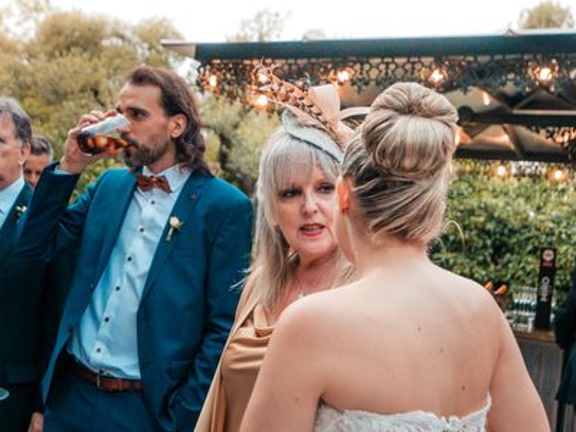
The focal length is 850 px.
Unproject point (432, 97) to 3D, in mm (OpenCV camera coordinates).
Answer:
(243, -199, 1428)

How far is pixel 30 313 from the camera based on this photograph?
9.59ft

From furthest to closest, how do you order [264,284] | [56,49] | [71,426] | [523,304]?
1. [56,49]
2. [523,304]
3. [71,426]
4. [264,284]

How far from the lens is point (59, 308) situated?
2921mm

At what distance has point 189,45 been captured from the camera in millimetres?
6348

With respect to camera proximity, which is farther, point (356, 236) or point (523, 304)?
point (523, 304)

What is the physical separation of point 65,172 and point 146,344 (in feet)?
2.00

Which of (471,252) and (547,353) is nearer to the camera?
(547,353)

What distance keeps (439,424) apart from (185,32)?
76.2 feet

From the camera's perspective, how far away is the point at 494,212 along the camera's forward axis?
38.5ft

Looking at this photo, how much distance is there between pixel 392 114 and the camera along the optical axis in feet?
4.63

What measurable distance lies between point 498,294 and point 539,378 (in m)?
1.08

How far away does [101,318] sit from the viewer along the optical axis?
2547mm

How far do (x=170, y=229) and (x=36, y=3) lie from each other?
2159cm

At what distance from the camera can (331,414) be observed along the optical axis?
1360 millimetres

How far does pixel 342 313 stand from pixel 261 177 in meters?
0.87

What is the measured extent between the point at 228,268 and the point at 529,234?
952 cm

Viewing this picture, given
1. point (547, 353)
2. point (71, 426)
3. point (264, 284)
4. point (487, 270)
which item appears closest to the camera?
point (264, 284)

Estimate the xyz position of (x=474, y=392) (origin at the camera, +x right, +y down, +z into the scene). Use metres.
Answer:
(0.32, 0.30, 1.45)

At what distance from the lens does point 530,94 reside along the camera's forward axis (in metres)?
7.46

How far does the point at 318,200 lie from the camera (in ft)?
6.69

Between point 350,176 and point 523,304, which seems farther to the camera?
point 523,304

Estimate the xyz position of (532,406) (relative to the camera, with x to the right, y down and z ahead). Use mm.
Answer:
(456, 356, 1563)
